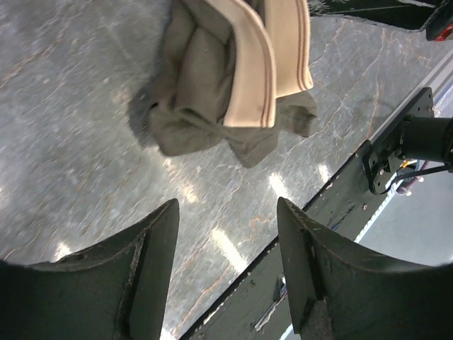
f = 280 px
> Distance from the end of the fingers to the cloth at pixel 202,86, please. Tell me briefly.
The cloth at pixel 202,86 is located 0.083 metres from the end effector's fingertips.
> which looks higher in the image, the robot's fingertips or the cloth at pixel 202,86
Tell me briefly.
In the image, the cloth at pixel 202,86 appears higher than the robot's fingertips.
